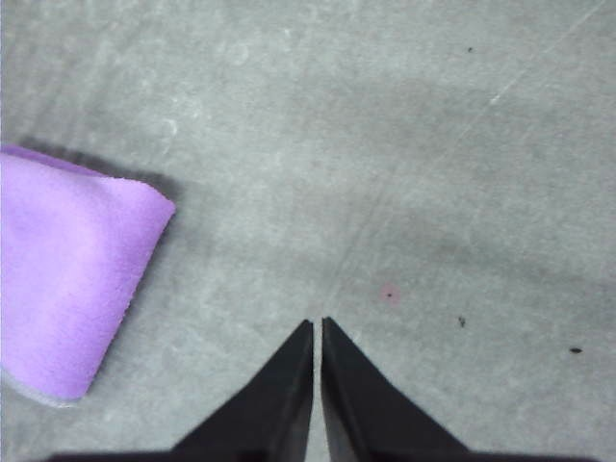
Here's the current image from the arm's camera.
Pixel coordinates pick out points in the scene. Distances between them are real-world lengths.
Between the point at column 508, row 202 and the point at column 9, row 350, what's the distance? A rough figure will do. ~11 inches.
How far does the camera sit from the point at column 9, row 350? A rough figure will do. ~9 inches.
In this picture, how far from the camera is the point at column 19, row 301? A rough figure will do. ~9 inches.
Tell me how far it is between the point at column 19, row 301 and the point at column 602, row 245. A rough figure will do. ~12 inches.
